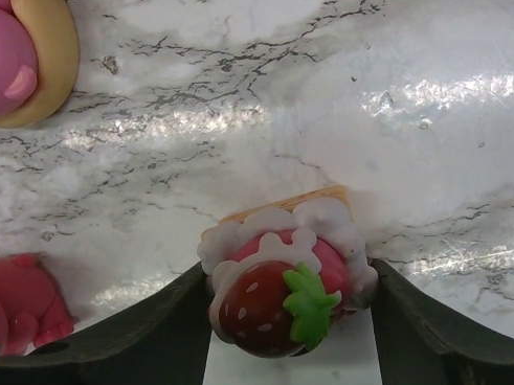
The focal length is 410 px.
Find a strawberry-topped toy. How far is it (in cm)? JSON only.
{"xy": [287, 267], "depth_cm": 10.5}
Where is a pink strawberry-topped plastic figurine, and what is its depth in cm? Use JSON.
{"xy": [19, 310], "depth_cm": 14.0}
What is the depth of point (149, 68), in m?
0.145
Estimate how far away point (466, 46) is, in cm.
13.7
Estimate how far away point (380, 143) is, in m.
0.145
